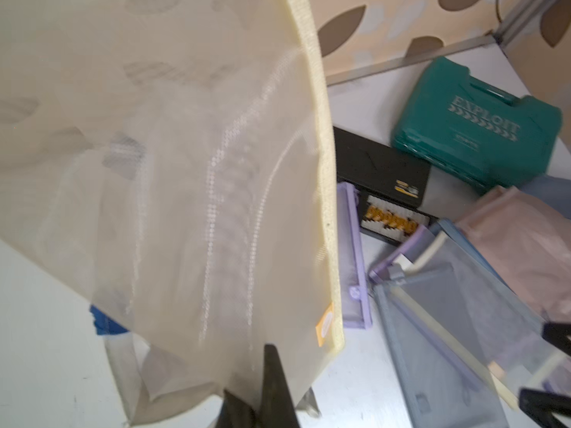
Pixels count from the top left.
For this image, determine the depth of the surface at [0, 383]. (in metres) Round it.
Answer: The camera is 0.37 m from the surface at [0, 383].
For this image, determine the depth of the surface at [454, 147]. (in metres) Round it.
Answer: The camera is 0.47 m from the surface at [454, 147].
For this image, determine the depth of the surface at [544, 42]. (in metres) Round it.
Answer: The camera is 0.59 m from the surface at [544, 42].
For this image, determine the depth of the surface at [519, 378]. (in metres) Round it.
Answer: The camera is 0.42 m from the surface at [519, 378].
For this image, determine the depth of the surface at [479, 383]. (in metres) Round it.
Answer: The camera is 0.42 m from the surface at [479, 383].
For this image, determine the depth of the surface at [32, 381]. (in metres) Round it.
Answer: The camera is 0.38 m from the surface at [32, 381].
